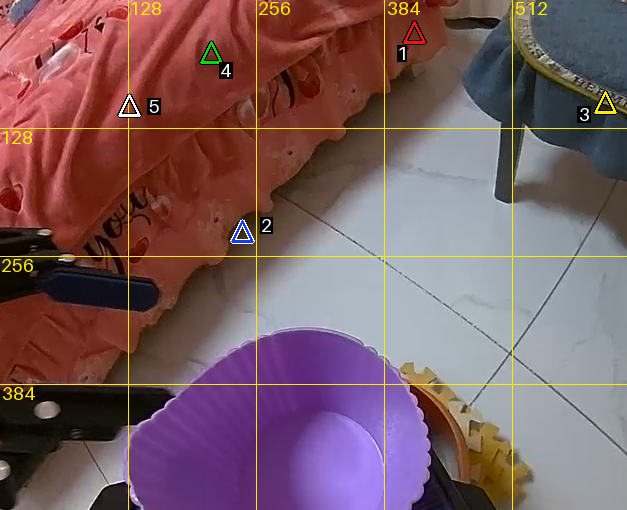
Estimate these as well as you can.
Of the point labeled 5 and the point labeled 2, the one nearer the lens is the point labeled 5.
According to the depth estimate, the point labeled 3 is 49.4 centimeters from the camera.
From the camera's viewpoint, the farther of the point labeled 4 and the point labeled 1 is the point labeled 1.
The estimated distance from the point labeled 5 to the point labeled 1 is 72.8 centimeters.
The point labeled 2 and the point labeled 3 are 81.4 centimeters apart.
